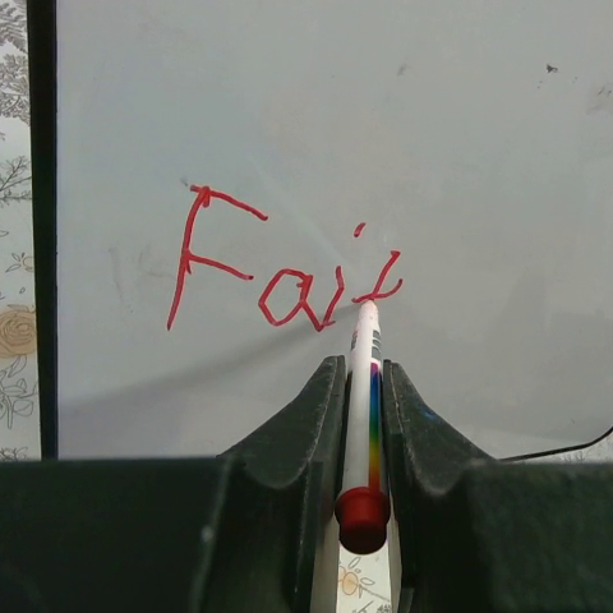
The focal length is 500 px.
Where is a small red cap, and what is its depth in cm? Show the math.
Location: (363, 507)
Opposite edges: (362, 488), (362, 553)
Size in the image = 553 - 488 = 65 px
Actual size: about 1.1 cm
Depth = focal length * actual size / size in the image = 500 * 1.1 / 65 = 8.5 cm
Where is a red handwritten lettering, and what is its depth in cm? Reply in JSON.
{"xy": [204, 197], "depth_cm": 15.4}
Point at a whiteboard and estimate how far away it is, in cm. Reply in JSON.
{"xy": [567, 165], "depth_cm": 20.7}
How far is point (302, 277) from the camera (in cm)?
19.0
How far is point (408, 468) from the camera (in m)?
0.072
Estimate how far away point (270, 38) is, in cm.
13.2
